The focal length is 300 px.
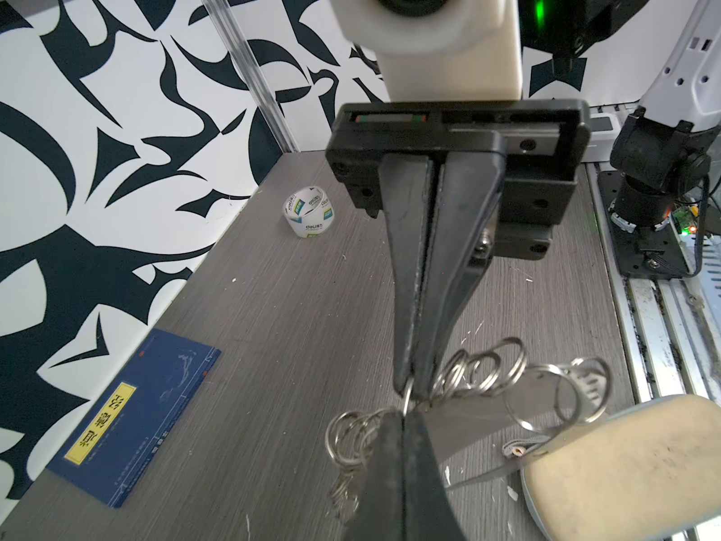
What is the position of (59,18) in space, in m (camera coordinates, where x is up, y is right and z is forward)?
(0.336, -0.424, 0.481)

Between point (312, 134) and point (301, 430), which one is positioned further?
point (312, 134)

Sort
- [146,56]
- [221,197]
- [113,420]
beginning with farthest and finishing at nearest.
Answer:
1. [221,197]
2. [146,56]
3. [113,420]

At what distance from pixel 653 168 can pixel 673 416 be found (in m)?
0.248

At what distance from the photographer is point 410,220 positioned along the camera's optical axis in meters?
0.108

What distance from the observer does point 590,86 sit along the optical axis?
1.749ft

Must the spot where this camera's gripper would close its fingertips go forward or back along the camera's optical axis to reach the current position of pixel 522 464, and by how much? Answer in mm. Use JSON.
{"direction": "forward", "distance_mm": 164}

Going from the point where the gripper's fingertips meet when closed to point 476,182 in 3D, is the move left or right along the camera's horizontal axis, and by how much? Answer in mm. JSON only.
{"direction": "right", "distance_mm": 29}

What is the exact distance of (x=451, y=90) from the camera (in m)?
0.113

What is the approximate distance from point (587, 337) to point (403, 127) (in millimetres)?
347

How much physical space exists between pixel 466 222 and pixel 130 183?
2.134 ft

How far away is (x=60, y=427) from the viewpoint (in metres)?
0.521

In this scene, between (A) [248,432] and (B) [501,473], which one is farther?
(A) [248,432]

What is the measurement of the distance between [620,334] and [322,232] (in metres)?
0.480

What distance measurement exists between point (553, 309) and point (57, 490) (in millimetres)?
662

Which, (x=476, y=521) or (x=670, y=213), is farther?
(x=670, y=213)

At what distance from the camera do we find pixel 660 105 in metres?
0.281

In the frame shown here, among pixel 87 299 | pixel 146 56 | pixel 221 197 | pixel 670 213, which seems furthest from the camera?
pixel 221 197

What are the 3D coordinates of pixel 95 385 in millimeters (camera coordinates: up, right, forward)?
(-170, -415, 552)

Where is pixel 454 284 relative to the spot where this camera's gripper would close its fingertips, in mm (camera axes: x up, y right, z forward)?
(43, 21, 7)

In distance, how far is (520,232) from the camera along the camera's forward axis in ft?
0.443

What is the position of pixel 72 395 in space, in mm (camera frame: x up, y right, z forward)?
(-175, -430, 531)

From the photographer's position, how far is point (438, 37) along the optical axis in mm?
68

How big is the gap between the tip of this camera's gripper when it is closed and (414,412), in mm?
11

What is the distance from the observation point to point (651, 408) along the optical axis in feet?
0.774

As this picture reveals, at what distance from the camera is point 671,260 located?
1.076ft

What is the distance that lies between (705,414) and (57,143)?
818mm
